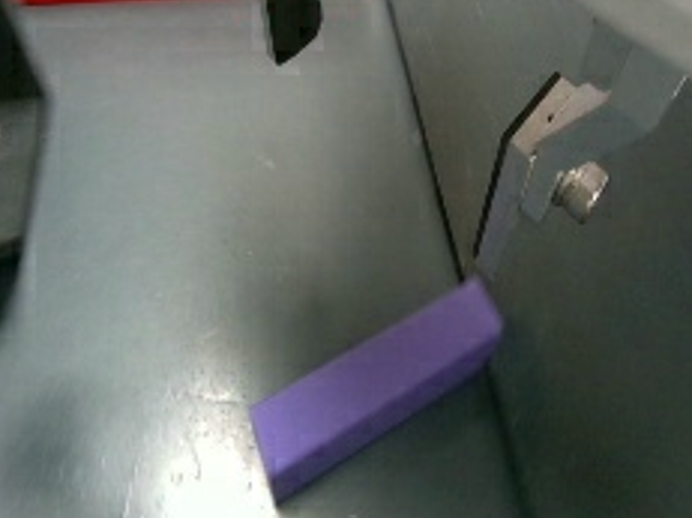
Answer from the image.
How much distance separates the camera from the block @ (x=340, y=408)? The depth is 16.9 cm.
real length of the block @ (x=340, y=408)? Approximately 10.0 cm.
